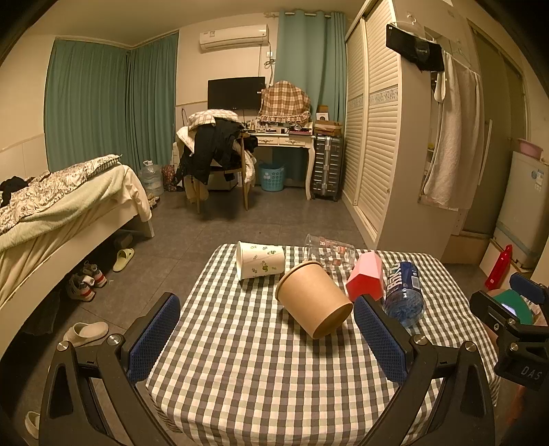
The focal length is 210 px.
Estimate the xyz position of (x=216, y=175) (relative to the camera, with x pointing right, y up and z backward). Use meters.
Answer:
(-0.572, 0.684, -2.314)

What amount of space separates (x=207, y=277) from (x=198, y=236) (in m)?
1.244

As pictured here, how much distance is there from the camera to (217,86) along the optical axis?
7.031 feet

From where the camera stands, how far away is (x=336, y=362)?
0.784ft

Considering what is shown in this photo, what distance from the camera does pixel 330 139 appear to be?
6.436 ft

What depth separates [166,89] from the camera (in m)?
2.289

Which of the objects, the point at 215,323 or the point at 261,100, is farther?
the point at 261,100

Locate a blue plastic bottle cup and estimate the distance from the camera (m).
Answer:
(405,292), 0.266 m

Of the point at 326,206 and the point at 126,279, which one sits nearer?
the point at 126,279

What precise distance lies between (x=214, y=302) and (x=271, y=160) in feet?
8.049

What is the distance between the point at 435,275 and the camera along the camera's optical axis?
0.377 meters

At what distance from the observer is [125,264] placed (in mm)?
1186

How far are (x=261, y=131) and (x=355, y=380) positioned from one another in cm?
234.4

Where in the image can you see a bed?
(51,213)

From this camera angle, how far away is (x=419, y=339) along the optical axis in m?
0.062

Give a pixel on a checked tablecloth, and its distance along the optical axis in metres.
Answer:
(261,377), 0.224 metres

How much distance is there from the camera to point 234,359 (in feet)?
0.814

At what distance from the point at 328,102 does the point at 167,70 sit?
7.688 feet

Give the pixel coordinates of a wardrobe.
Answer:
[377, 137]

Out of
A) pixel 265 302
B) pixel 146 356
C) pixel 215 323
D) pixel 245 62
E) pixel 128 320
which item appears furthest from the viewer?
pixel 245 62

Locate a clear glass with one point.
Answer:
(329,252)

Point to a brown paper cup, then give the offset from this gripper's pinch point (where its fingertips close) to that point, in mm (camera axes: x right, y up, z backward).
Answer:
(314, 300), offset (62, -50, -129)

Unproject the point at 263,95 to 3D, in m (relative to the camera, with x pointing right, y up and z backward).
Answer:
(-0.038, 1.653, -2.111)
